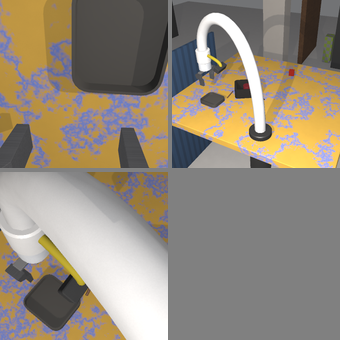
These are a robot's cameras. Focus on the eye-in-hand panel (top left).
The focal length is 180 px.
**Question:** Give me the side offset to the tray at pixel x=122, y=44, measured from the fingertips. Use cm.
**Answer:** 3.9 cm right

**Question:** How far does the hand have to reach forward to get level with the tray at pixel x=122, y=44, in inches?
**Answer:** 2.8 in

